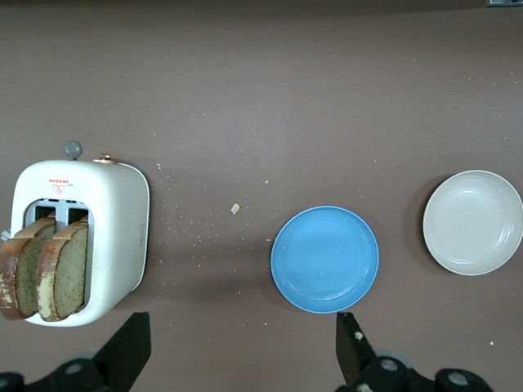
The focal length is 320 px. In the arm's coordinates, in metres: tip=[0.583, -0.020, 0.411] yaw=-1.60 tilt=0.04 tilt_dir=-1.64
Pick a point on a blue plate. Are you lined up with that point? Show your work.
Blue plate: at (325, 258)
Spot straight below the gripper: (249, 213)
Error right in the image ≈ 0.139 m
Error up in the image ≈ -0.088 m
Image right, in the arm's axes = (cos(yaw), sin(yaw)) = (cos(-1.60), sin(-1.60)) = (-0.029, -1.000)
Image up, in the arm's axes = (-sin(yaw), cos(yaw)) = (1.000, -0.029)
Move = error right · image right + error up · image up = 0.139 · (-0.029, -1.000) + (-0.088) · (1.000, -0.029) = (-0.092, -0.136) m
New position = tip + move = (0.583, -0.020) + (-0.092, -0.136) = (0.491, -0.156) m
Distance to move = √((-0.092)² + (-0.136)²) = 0.164 m
Lined up (within 0.02 m)? 0.164 ≥ 0.02, so no
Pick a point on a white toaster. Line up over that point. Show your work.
White toaster: at (115, 236)
Spot straight below the gripper: (249, 213)
Error right in the image ≈ -0.180 m
Error up in the image ≈ -0.008 m
Image right, in the arm's axes = (cos(yaw), sin(yaw)) = (cos(-1.60), sin(-1.60)) = (-0.029, -1.000)
Image up, in the arm's axes = (-sin(yaw), cos(yaw)) = (1.000, -0.029)
Move = error right · image right + error up · image up = -0.180 · (-0.029, -1.000) + (-0.008) · (1.000, -0.029) = (-0.003, 0.180) m
New position = tip + move = (0.583, -0.020) + (-0.003, 0.180) = (0.580, 0.160) m
Distance to move = √((-0.003)² + 0.180²) = 0.180 m
Lined up to begin with (within 0.02 m)? 0.180 ≥ 0.02, so no
